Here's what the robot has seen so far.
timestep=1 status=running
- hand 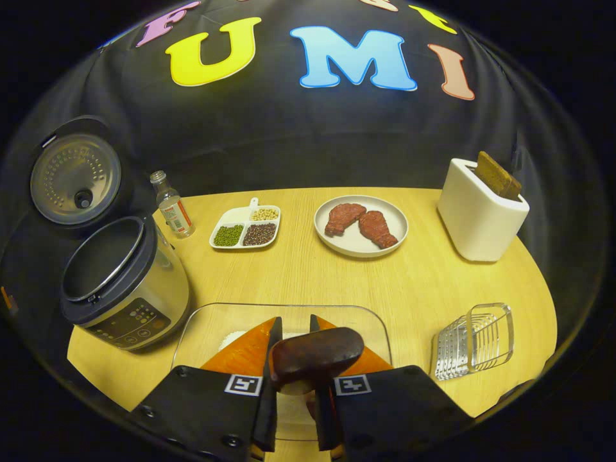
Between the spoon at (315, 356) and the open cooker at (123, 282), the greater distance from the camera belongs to the open cooker.
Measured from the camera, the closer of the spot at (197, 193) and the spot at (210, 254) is the spot at (210, 254).
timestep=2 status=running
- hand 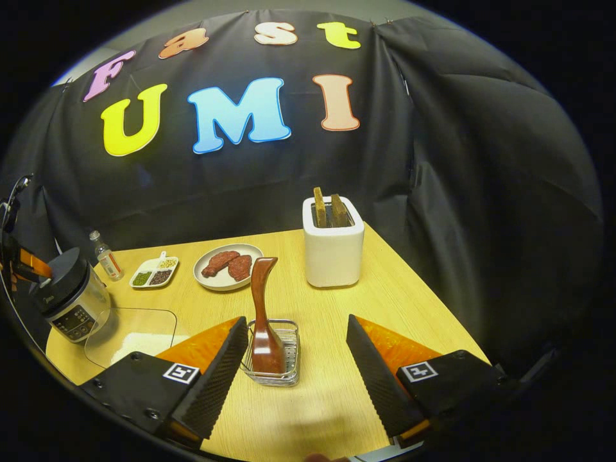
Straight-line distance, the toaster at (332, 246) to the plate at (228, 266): 0.313 m.
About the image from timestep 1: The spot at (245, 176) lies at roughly 0.617 m from the camera.
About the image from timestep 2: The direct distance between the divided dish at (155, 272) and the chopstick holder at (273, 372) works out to 0.507 m.
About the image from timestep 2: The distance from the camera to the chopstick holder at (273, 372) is 0.199 m.
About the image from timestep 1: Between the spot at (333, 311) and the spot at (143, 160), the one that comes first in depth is the spot at (333, 311).
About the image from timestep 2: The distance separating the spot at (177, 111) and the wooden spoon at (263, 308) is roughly 0.788 m.
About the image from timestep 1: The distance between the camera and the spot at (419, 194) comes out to 0.548 m.
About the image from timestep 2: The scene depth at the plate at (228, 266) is 0.531 m.
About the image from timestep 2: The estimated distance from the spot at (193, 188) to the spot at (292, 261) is 0.466 m.
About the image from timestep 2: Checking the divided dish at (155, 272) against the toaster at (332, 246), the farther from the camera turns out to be the divided dish.
